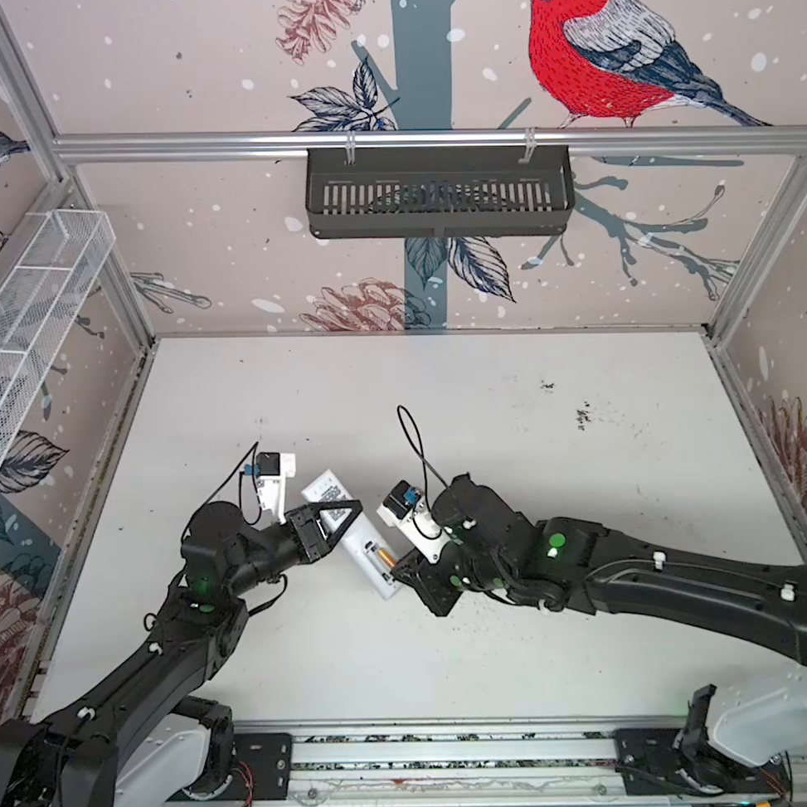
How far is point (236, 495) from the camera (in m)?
0.78
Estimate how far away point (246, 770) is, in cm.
74.0
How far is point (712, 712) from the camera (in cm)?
65.1
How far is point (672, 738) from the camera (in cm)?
75.7
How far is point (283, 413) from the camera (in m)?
1.12
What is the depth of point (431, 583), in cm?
67.7
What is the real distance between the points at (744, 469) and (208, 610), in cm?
89.0
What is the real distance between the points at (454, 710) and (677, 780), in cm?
27.6
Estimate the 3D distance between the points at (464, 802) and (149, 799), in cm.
37.3
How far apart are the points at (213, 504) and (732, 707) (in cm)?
58.0
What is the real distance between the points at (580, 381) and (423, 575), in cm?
62.5
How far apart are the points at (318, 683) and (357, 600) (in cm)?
12.1
